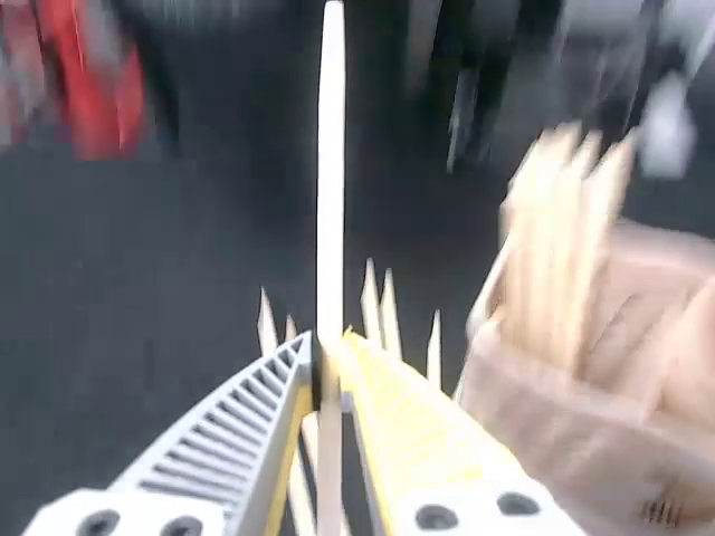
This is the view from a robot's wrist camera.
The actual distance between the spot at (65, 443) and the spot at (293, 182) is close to 29 cm.
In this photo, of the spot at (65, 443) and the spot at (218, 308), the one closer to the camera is the spot at (65, 443).
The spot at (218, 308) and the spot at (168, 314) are 4 cm apart.
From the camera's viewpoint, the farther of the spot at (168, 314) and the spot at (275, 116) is the spot at (275, 116).
